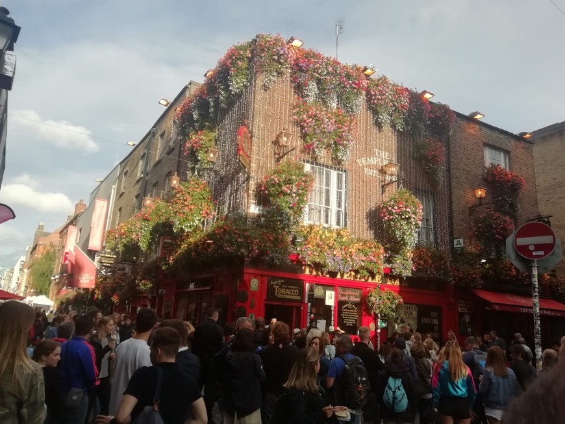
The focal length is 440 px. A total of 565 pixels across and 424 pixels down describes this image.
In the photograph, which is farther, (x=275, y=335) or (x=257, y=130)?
(x=257, y=130)

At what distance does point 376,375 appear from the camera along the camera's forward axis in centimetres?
637

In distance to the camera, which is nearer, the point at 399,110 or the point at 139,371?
the point at 139,371

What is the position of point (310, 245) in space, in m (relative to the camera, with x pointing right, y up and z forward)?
(0.80, -0.98, 12.73)

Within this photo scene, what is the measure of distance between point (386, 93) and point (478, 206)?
18.8 feet

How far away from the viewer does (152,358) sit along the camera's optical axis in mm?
3633

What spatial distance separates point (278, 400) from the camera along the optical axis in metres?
4.82

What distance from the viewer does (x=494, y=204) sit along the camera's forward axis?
17.7m

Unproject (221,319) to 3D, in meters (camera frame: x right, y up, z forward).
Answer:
(-1.75, -3.06, 12.52)

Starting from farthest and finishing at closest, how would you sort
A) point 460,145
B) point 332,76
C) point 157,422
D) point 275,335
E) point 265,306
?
point 460,145 > point 332,76 > point 265,306 > point 275,335 > point 157,422

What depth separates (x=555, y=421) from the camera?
37.9 inches

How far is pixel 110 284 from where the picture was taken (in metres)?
21.5

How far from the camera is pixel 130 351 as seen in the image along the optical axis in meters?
4.57

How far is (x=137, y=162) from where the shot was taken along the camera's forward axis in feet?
82.5

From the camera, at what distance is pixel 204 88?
644 inches

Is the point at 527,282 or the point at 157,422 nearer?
the point at 157,422

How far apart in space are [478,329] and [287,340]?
12.4 meters

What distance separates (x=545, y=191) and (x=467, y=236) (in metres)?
7.05

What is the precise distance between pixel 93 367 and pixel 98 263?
21984mm

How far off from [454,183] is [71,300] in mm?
24254

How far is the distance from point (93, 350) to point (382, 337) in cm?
1070

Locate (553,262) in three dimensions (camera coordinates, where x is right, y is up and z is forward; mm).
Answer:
(3562, -665, 5754)

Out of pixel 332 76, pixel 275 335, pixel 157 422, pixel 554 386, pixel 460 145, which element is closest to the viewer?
pixel 554 386
